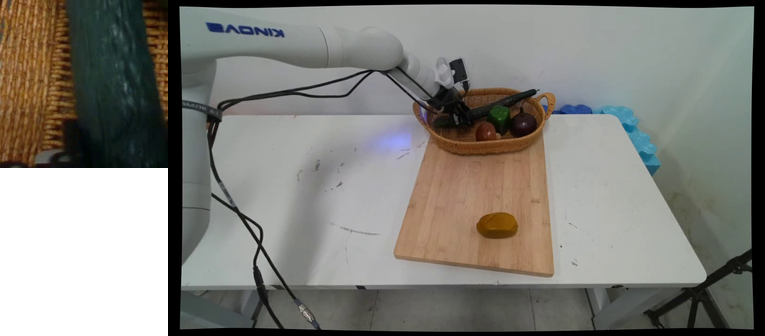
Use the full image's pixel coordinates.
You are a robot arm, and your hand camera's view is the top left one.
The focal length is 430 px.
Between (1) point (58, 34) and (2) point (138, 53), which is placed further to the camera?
(1) point (58, 34)

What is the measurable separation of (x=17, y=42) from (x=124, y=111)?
3.65 inches

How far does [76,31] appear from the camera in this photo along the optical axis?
0.183 meters

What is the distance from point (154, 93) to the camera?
0.573 ft

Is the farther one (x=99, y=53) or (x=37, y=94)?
(x=37, y=94)

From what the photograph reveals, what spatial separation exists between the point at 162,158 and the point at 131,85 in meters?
0.031

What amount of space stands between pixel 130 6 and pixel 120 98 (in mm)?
38

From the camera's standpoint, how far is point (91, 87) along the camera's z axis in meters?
0.175

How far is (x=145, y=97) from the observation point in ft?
0.563

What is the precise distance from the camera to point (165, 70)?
22.7 cm

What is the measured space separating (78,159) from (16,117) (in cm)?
9.1

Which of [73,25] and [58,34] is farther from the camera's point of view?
[58,34]

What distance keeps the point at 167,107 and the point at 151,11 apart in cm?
5.2

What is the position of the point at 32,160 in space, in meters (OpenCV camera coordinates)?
(-0.027, 0.040, 0.227)

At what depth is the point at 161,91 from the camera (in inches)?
8.83

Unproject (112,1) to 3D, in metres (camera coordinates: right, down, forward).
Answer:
(0.011, -0.033, 0.177)

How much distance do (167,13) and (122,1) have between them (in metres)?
0.062

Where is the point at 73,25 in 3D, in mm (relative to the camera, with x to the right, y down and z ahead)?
(-5, -25, 186)

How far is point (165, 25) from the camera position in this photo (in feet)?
0.762

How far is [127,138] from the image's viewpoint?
0.167 metres

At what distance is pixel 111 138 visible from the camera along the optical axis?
16.8cm
